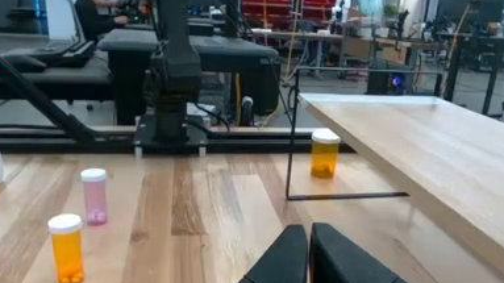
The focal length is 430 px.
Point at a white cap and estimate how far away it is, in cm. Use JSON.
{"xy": [66, 224], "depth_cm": 36.6}
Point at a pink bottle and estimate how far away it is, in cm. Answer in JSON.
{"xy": [92, 174], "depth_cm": 47.2}
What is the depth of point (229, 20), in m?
1.264
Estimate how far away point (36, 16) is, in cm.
377.1
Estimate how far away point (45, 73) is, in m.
1.039
